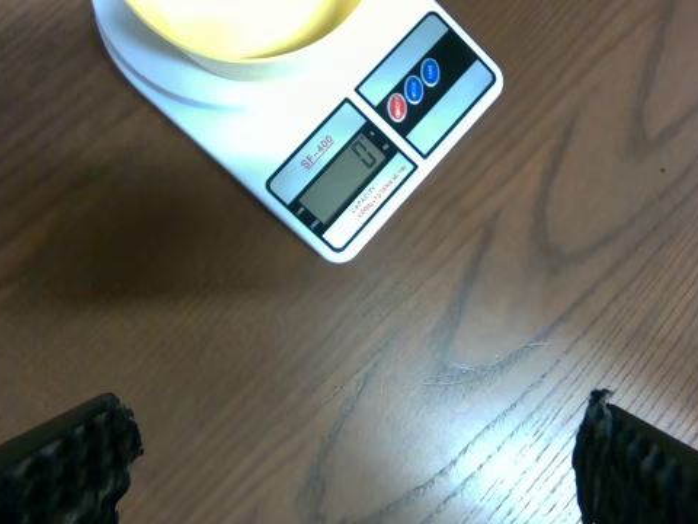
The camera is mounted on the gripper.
1. Which is farther away in this picture, the surface at <333, 246> or the surface at <618, 459>? Use a full sentence.
Of the surface at <333, 246> and the surface at <618, 459>, the more remote from the camera is the surface at <333, 246>.
2. Compute the depth of the surface at <31, 163> in camera coordinates. Use a full sentence.
The camera sees the surface at <31, 163> at a depth of 0.269 m.
3. What's the camera's distance to the surface at <9, 300>? Use a full sentence.
Along the camera's viewing axis, the surface at <9, 300> is 0.262 m out.
4. Give me the range from the camera to the surface at <636, 499>. Use a full sentence.
Relative to the camera, the surface at <636, 499> sits at a depth of 0.081 m.
5. How far off is the surface at <252, 251> from whoever took this picture? Use a full sentence.
The distance between the camera and the surface at <252, 251> comes out to 0.272 m.
6. Estimate the camera's range to the surface at <467, 434>. Use a full sentence.
From where the picture was taken, the surface at <467, 434> is about 0.269 m away.
